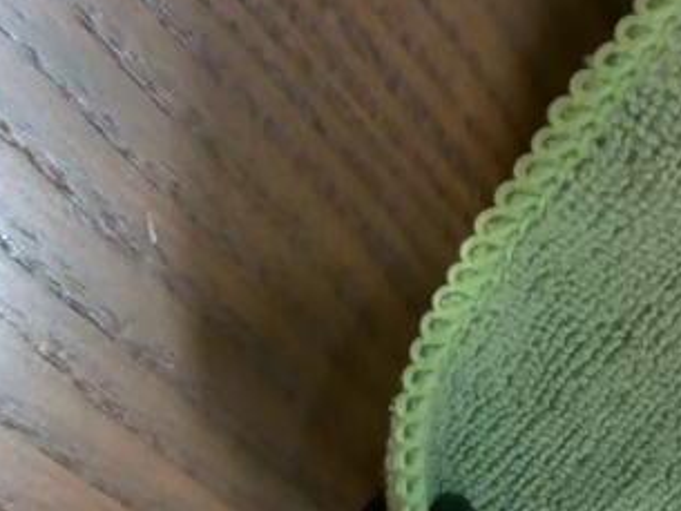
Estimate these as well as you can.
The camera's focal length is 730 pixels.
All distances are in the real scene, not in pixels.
* **point (224, 121) to point (45, 409) dist:** 0.039 metres.
* **measured distance point (197, 280) to point (108, 74):** 0.022 metres.
* **measured depth of point (224, 121):** 0.072 metres.
* **depth to point (539, 277):** 0.080 metres.
* **point (197, 280) depth value:** 0.079 metres.
